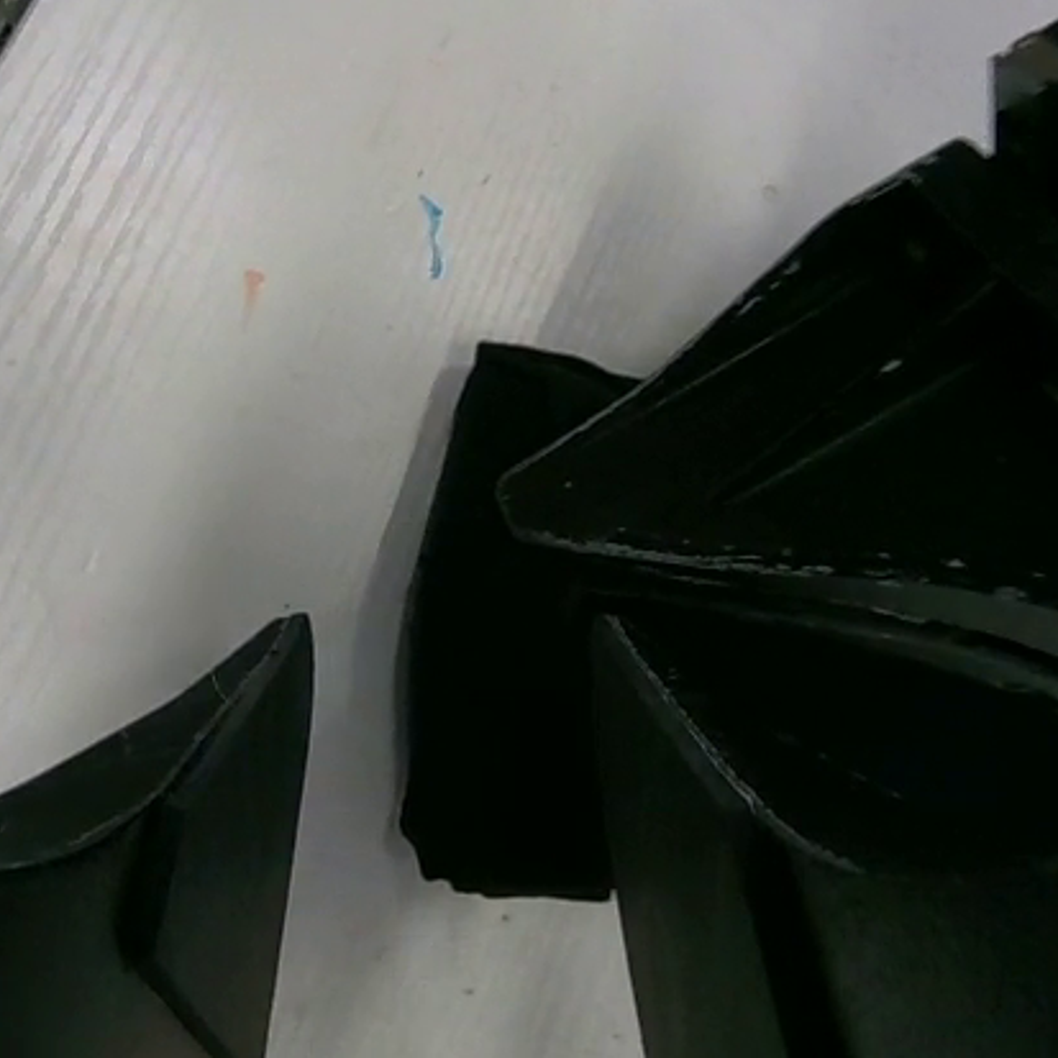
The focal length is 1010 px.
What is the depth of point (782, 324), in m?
0.15
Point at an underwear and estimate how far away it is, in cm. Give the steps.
Position in the image: (495, 687)
Edge pixels: (498, 898), (529, 348)
Apparent size = sqrt((529 - 498)**2 + (898 - 348)**2) = 551 px
Actual size ~ 10.1 cm
Distance = focal length * actual size / apparent size = 1010 * 10.1 / 551 = 18.5 cm
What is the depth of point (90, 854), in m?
0.07
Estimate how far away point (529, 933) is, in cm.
18.5
